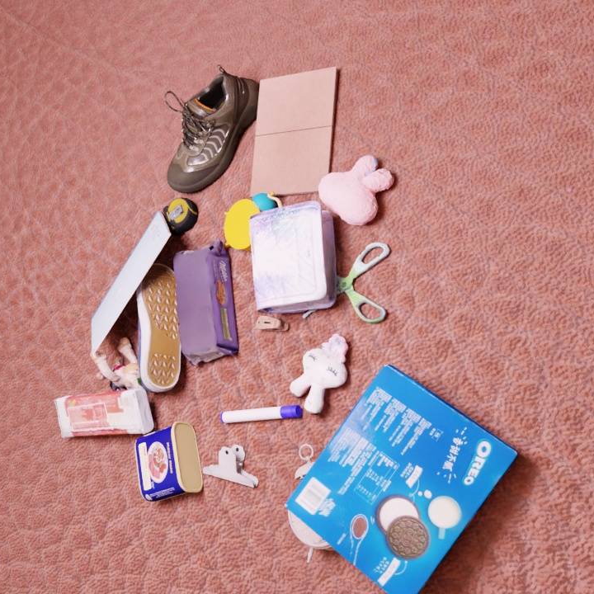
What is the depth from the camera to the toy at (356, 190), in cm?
114.7
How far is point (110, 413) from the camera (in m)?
1.338
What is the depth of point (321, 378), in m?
1.105
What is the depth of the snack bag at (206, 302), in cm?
127.7
